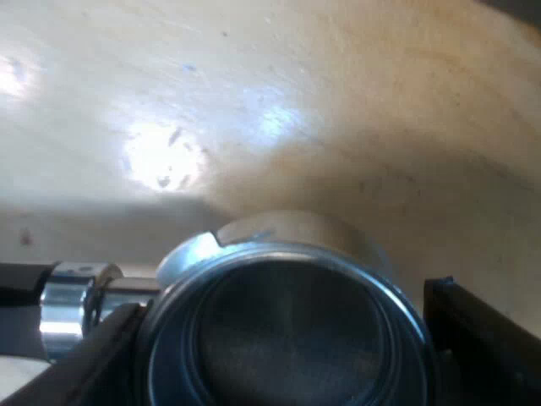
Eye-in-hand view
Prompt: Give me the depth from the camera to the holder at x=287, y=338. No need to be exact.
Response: The holder at x=287, y=338 sits about 12 centimeters away.

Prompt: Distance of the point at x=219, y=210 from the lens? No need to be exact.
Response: Maybe 15 centimeters.

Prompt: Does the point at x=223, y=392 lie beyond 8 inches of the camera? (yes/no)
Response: no

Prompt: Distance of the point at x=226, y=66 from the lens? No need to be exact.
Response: About 14 centimeters from the camera.

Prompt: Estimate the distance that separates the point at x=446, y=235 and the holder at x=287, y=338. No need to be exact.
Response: I get 6 centimeters.

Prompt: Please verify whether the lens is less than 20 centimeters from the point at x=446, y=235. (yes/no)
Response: yes

